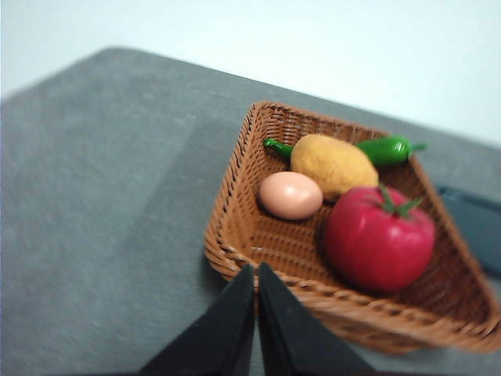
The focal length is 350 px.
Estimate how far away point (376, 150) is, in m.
0.397
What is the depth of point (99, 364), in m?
0.198
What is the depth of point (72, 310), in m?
0.219
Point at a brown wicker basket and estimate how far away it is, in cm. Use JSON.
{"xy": [449, 309], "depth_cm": 25.1}
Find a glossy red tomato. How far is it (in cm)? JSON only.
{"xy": [380, 247], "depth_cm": 24.4}
